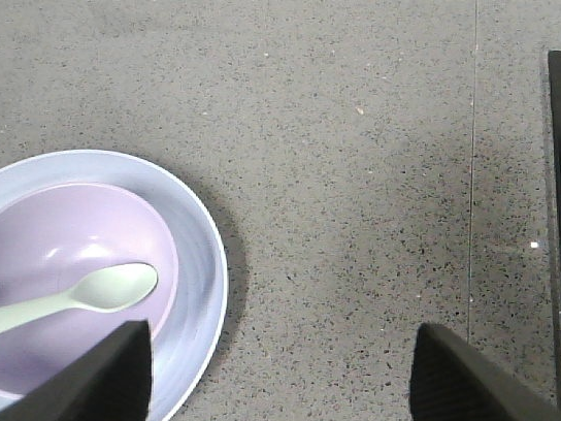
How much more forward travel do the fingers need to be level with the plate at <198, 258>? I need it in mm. 217 mm.
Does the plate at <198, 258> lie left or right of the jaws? Left.
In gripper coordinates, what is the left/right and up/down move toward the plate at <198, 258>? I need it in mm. 57 mm left, 71 mm down.
